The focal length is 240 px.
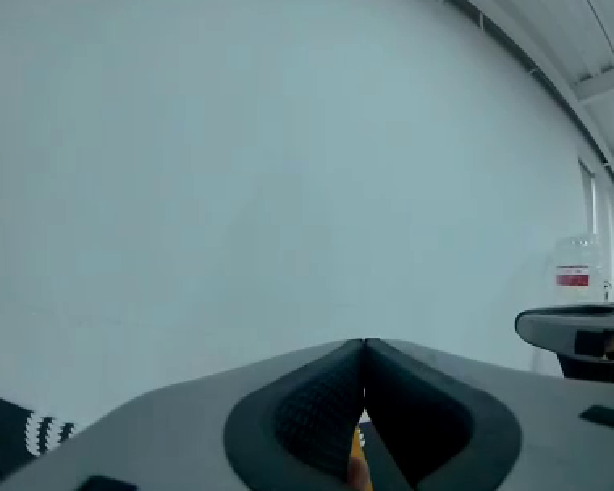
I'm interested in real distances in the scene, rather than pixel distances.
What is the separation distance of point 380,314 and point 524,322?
21.47 inches

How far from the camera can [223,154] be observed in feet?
1.956

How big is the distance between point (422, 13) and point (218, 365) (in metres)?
1.698

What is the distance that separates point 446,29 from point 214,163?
1.396m

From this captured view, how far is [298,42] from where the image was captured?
2.156ft

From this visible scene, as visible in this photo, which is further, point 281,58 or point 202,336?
point 281,58

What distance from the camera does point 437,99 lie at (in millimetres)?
816

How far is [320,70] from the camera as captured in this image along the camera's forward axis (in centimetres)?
67.6

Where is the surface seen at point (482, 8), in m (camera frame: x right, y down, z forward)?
(1.019, -1.492, 0.853)

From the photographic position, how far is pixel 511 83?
1.051m

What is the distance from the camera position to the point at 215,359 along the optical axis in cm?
57.6

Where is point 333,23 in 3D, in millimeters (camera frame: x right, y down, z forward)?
(59, -818, 695)

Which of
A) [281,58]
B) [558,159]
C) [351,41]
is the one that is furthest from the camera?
[558,159]

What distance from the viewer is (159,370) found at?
1.766ft

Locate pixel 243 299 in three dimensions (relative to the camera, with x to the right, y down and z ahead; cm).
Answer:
(-15.6, 13.1, 59.9)

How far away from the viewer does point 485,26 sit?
1007 mm

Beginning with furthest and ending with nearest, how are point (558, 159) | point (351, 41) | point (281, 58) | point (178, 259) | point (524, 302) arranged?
point (558, 159), point (524, 302), point (351, 41), point (281, 58), point (178, 259)

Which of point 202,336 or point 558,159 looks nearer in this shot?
point 202,336

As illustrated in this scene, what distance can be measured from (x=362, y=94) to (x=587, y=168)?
3.465 meters

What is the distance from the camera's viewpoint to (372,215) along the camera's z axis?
70.6 cm

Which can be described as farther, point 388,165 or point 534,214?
point 534,214

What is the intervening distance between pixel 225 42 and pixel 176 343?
32.41 inches

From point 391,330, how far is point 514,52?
2.277 m
